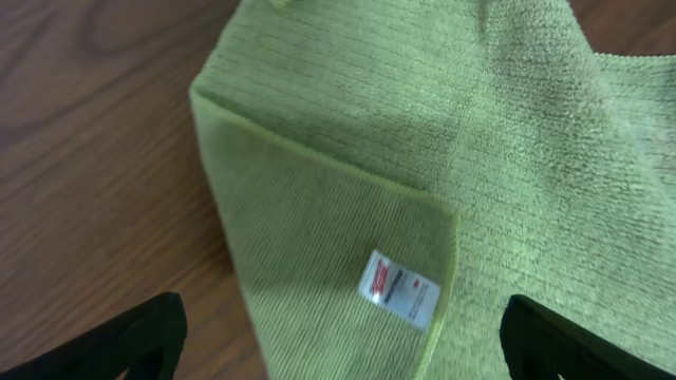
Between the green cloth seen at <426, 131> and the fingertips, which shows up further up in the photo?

The green cloth seen at <426, 131>.

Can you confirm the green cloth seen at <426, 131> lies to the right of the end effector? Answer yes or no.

Yes.

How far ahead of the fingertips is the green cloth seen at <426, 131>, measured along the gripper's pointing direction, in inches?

About 4.3 in.

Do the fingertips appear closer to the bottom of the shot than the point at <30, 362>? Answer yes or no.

No.

